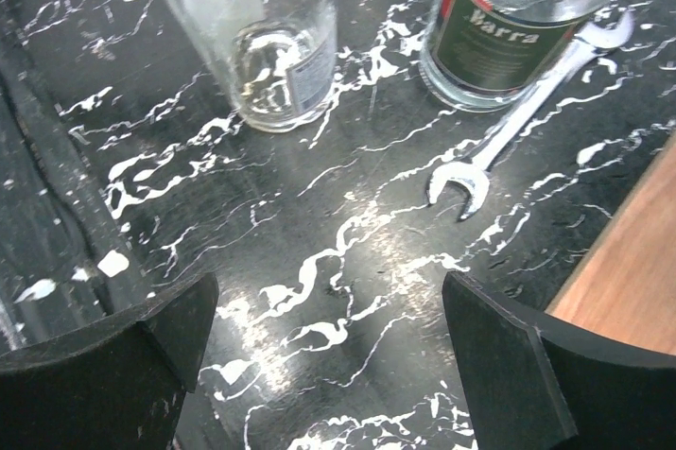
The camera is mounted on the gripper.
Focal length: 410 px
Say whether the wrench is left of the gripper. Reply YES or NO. NO
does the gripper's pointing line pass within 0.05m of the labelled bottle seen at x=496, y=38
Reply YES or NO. NO
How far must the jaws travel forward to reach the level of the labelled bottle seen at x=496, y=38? 0.148m
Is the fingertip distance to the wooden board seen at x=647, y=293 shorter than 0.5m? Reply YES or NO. YES
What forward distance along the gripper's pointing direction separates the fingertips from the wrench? 0.240m
